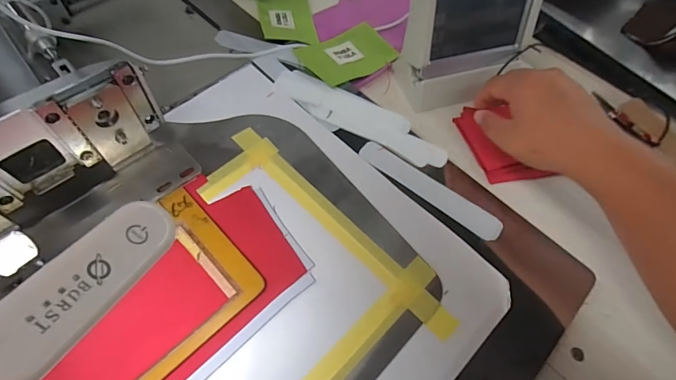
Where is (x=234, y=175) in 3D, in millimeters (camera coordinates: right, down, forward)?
(-109, -15, 391)

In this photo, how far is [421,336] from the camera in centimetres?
32.6

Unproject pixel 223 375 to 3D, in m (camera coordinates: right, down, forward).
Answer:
(-0.093, 0.152, 0.304)

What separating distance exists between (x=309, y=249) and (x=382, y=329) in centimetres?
9.7

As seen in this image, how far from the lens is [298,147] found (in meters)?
0.414

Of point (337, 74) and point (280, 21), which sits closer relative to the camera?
point (337, 74)

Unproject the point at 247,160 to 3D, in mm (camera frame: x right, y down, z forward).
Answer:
(-98, -32, 401)

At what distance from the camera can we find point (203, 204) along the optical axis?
1.201ft

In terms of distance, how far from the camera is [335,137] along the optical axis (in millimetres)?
424

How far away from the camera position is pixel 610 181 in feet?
1.027

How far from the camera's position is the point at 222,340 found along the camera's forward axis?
307 mm

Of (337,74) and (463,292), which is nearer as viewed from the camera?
(463,292)

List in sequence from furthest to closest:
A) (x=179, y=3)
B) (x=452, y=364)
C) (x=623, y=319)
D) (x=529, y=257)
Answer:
(x=179, y=3)
(x=529, y=257)
(x=623, y=319)
(x=452, y=364)

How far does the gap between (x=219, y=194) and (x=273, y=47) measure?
0.752 feet

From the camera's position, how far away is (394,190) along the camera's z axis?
1.288ft

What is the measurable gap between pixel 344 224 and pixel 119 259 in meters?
0.231

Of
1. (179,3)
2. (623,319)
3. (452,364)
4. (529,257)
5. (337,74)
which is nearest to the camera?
(452,364)

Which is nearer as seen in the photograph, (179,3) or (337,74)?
(337,74)

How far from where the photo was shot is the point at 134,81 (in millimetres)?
325

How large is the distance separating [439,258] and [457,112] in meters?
0.216

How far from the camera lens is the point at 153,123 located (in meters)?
0.369

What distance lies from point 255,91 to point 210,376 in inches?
12.13

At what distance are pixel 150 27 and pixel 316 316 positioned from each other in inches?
16.61
